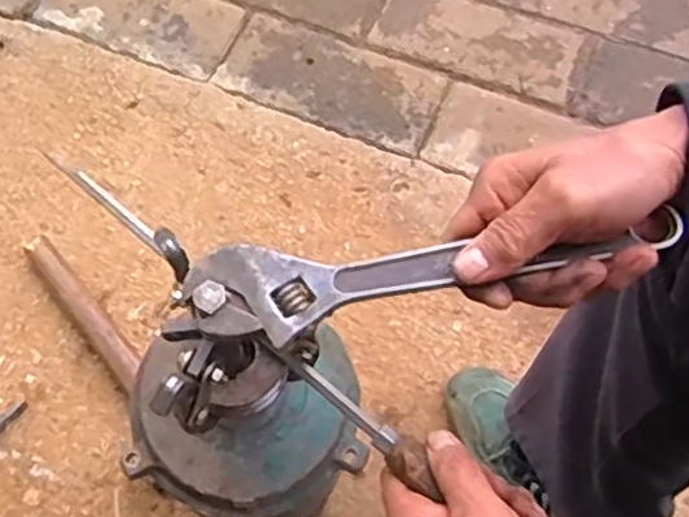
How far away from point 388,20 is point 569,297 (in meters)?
0.845

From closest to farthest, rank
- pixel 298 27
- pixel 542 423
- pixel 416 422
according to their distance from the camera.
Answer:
pixel 542 423
pixel 416 422
pixel 298 27

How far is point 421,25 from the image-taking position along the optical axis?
3.769 ft

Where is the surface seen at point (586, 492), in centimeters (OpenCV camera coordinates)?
(20.6, 20.0, 69.2)

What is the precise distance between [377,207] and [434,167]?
0.097 m

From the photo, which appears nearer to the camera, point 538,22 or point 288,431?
point 288,431

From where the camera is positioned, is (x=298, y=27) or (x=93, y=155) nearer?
(x=93, y=155)

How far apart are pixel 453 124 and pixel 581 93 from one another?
0.608 feet

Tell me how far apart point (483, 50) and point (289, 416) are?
29.06 inches

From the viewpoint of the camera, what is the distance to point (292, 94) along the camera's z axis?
42.09 inches

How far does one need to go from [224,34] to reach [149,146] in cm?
21.1

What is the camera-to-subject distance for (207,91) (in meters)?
1.065

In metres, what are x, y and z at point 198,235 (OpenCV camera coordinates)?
(-0.181, -0.029, 0.975)

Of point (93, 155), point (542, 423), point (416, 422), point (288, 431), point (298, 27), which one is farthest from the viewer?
point (298, 27)

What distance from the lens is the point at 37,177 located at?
0.990 metres

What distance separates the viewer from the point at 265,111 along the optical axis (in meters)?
1.053

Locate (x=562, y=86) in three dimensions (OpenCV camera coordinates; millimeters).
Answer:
(300, -238, 1102)

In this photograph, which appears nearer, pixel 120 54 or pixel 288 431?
pixel 288 431

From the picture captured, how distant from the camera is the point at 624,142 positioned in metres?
0.374

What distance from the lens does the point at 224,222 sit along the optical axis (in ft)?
3.218

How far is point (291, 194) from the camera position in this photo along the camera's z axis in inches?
39.46

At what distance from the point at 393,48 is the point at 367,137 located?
16.1cm

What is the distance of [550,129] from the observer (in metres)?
1.088
